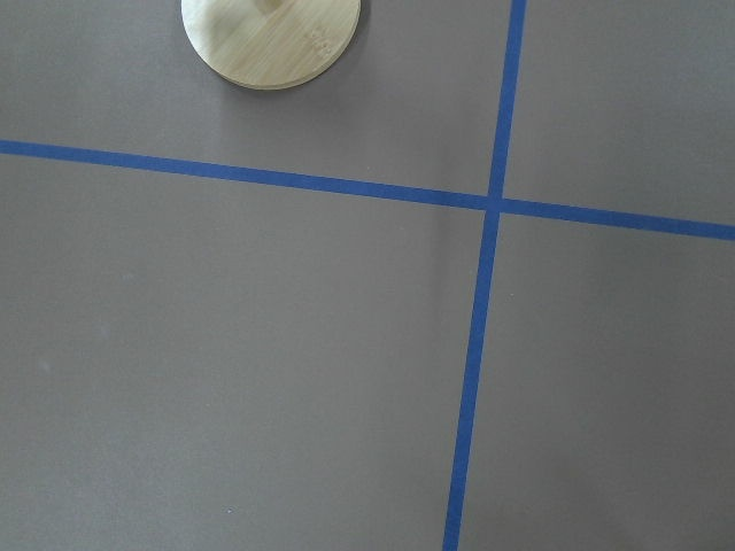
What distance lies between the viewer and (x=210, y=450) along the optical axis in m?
0.37

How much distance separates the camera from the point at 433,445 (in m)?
0.36

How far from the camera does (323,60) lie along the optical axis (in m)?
0.37

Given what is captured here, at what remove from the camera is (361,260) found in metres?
0.37

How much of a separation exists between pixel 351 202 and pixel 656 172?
0.676 ft

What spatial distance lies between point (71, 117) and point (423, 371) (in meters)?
0.32

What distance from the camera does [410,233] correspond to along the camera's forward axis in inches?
14.53

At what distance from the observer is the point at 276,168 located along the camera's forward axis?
379mm

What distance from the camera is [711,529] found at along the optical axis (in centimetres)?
34.4

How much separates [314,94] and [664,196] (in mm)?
249

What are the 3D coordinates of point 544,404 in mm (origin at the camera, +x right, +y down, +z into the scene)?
(118, 84, 357)

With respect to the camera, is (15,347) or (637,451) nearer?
(637,451)

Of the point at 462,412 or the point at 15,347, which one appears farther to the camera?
the point at 15,347

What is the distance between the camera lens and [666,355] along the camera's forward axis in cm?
35.2

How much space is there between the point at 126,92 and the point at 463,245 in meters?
0.27

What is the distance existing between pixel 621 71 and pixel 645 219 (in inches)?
4.04

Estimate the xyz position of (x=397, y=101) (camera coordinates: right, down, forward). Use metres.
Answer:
(0.021, -0.124, 0.374)

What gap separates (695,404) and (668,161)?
0.532ft

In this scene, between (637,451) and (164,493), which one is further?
(164,493)

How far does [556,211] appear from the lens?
36.2 centimetres

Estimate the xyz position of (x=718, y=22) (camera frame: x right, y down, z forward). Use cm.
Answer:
(23.8, -17.4, 36.0)
